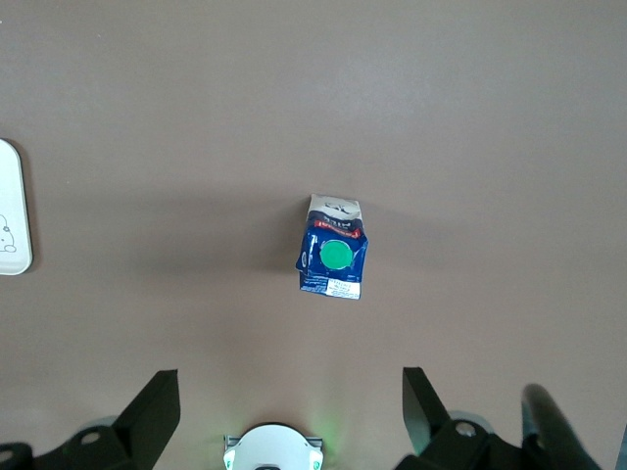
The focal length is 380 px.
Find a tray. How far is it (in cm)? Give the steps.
Location: (11, 210)
Opposite edges: (17, 151), (17, 274)
Size in the image = 274 - 151 = 123 px
Actual size ≈ 20.2 cm
Depth = focal length · actual size / size in the image = 380 · 20.2 / 123 = 62.4 cm
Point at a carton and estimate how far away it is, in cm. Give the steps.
Location: (334, 258)
Opposite edges: (302, 242), (365, 251)
Size in the image = √((365 - 302)² + (251 - 242)²) = 64 px
Actual size ≈ 7.3 cm
Depth = focal length · actual size / size in the image = 380 · 7.3 / 64 = 43.3 cm
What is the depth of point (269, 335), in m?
0.660
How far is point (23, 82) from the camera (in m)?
0.550
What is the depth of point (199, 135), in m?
0.571
